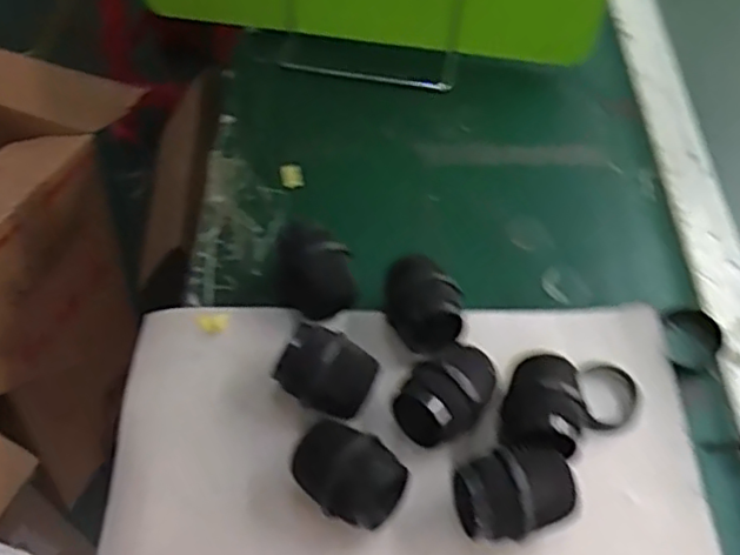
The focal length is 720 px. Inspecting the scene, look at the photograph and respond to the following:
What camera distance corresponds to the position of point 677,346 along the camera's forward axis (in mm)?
473

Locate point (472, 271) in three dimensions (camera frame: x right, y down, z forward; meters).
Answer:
(0.071, -0.005, 0.511)

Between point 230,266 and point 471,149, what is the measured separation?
216mm

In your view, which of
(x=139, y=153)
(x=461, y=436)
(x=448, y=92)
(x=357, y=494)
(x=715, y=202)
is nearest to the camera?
(x=357, y=494)

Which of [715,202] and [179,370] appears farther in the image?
[715,202]

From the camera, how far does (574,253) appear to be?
1.716ft

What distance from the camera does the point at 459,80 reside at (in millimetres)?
628

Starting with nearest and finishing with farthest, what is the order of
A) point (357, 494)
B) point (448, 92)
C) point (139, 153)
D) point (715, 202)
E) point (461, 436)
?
1. point (357, 494)
2. point (461, 436)
3. point (715, 202)
4. point (448, 92)
5. point (139, 153)

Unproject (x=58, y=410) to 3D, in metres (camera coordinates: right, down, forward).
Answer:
(-0.395, 0.169, 0.887)

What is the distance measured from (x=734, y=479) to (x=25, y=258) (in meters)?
0.726

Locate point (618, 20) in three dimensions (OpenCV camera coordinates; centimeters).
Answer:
(22.5, -23.5, 67.2)

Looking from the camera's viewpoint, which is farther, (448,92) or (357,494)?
(448,92)

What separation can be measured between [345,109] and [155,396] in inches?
11.08

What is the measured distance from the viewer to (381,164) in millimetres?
554

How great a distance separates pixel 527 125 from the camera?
59.6cm

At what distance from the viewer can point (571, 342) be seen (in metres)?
0.467

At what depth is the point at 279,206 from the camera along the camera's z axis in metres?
0.542

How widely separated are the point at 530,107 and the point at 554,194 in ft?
0.322

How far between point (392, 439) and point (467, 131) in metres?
0.272

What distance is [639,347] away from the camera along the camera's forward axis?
1.544ft

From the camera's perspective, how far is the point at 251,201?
54.1 cm

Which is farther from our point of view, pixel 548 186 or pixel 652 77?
pixel 652 77

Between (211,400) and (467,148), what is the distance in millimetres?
285
